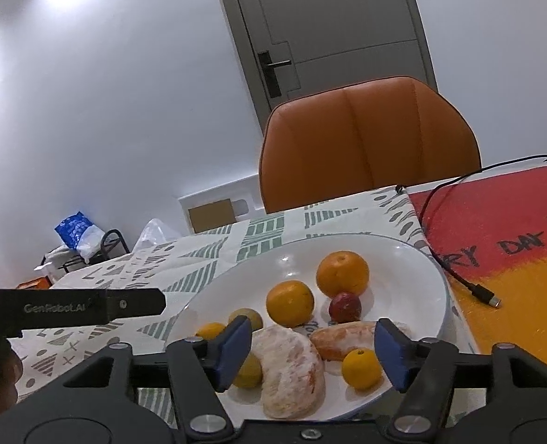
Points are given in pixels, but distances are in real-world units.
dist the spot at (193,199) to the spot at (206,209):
0.09 m
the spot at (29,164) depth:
1.88 m
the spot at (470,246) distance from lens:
0.30 m
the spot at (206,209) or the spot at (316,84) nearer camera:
the spot at (316,84)
